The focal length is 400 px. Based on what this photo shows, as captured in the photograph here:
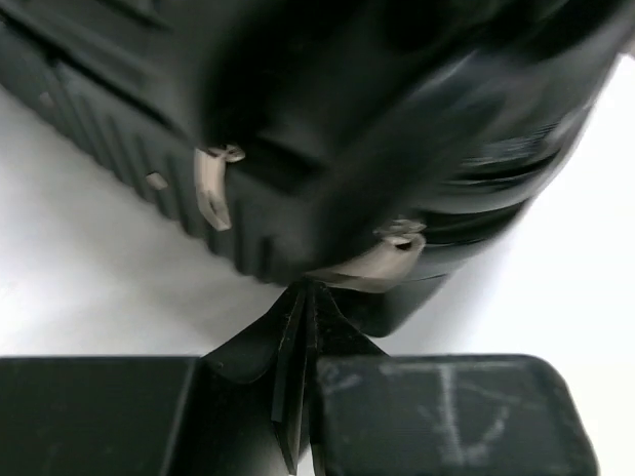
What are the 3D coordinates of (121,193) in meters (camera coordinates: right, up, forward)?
(-0.131, 0.030, 0.269)

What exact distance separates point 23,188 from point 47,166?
22 mm

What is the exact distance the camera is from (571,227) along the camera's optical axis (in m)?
0.303

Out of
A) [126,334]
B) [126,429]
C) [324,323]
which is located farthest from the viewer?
[126,334]

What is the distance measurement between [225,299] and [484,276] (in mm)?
169

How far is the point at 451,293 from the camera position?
25.5 centimetres

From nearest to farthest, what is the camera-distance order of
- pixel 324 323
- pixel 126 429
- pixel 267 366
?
pixel 126 429 < pixel 267 366 < pixel 324 323

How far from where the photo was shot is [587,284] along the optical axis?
0.274 m

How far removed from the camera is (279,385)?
77mm

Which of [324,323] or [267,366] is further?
[324,323]

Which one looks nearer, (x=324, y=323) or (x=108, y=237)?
(x=324, y=323)

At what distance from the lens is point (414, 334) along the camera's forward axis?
0.236 meters

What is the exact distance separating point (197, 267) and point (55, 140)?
149 millimetres

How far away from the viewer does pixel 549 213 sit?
1.013 feet

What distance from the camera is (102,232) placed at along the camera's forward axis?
25.0 cm

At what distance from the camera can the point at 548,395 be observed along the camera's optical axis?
31 millimetres

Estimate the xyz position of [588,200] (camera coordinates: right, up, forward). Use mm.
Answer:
(220, 30, 321)

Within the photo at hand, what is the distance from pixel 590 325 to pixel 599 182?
0.146m

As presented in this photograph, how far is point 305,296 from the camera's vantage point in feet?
0.418

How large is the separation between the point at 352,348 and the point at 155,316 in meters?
0.173

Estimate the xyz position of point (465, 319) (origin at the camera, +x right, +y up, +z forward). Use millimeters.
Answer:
(92, -51, 246)

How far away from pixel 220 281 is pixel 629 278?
0.286 m
